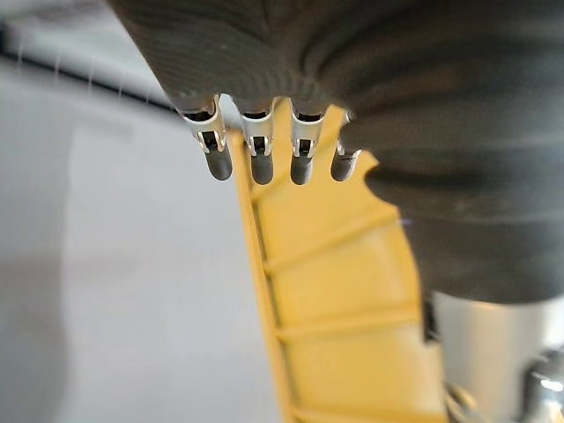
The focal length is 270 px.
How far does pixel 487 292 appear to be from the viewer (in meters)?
0.074

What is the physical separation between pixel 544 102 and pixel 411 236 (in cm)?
4.3

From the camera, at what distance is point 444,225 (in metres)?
0.067

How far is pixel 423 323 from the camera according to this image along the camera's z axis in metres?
0.133

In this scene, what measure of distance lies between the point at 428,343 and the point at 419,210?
0.100 m

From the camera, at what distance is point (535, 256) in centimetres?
6.4

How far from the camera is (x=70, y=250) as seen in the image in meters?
0.679

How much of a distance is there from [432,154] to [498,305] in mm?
51

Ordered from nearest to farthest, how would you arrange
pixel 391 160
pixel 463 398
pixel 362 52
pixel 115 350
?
pixel 362 52, pixel 391 160, pixel 463 398, pixel 115 350

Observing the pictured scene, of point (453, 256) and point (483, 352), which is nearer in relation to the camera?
point (453, 256)

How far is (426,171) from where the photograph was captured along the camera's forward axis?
2.51 inches

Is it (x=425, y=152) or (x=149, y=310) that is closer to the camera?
(x=425, y=152)

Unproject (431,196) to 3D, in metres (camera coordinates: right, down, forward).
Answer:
(0.033, -0.006, 0.064)

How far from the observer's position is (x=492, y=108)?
0.051 meters

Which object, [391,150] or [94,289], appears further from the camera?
[94,289]

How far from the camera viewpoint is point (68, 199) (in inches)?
28.26

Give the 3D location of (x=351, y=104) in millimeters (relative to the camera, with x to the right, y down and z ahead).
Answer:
(14, -27, 63)

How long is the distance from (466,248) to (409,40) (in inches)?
2.09

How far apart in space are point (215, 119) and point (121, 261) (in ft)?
2.473

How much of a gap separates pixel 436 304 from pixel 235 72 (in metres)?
0.100

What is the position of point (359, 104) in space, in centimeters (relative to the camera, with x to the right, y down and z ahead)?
(1.6, -2.6, 6.1)

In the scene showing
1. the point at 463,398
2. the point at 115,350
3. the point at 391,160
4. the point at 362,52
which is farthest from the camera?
the point at 115,350

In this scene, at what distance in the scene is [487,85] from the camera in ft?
0.161
